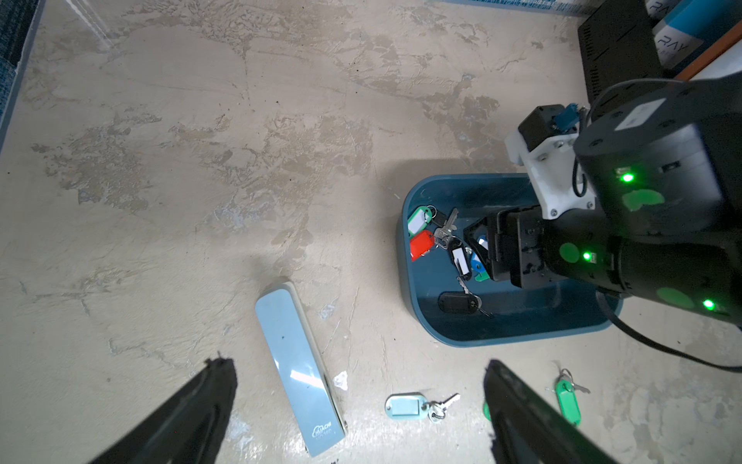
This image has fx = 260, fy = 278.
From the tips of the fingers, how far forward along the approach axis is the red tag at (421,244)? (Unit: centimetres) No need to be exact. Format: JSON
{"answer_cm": 22}

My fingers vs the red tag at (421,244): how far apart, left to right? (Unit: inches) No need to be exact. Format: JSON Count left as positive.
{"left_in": -3}

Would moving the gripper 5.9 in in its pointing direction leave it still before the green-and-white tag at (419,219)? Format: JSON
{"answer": true}

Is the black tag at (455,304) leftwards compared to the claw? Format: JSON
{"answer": false}

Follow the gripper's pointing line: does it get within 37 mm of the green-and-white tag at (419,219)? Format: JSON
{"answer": false}

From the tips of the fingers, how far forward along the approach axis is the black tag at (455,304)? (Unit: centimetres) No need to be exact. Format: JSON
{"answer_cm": 18}

